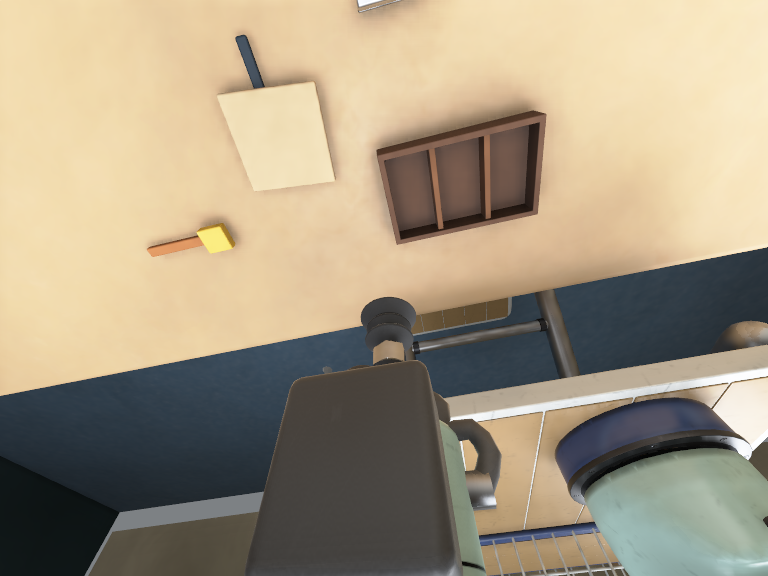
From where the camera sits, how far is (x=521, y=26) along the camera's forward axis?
0.852 feet

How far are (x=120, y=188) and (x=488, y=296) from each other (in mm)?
466

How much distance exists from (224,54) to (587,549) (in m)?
0.948

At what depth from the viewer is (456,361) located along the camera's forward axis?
174.8 cm

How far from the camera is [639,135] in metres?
0.316

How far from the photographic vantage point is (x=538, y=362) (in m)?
1.785

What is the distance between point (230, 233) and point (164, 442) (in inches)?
99.53

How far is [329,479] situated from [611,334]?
206.8 centimetres

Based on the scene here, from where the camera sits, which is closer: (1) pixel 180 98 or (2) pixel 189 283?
(1) pixel 180 98

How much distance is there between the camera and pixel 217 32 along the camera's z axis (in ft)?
0.833

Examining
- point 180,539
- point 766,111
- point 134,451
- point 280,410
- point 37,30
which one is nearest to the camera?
point 37,30

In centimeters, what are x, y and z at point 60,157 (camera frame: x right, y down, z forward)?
(-32.8, -13.2, 30.5)

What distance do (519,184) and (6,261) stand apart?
0.623 meters

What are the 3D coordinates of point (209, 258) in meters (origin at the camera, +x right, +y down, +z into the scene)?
(-0.221, -0.037, 0.380)

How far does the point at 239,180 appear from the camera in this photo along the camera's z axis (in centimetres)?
32.6

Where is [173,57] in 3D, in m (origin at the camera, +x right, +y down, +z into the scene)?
(-0.183, -0.201, 0.262)

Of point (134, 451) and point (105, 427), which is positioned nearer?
point (105, 427)

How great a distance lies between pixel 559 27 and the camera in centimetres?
26.1

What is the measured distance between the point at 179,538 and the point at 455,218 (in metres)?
4.160

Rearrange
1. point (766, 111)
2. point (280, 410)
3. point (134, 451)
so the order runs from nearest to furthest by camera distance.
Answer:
1. point (766, 111)
2. point (280, 410)
3. point (134, 451)

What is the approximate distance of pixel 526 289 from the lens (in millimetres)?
431

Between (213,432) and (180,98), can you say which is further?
(213,432)

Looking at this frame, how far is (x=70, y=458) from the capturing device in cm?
221.3
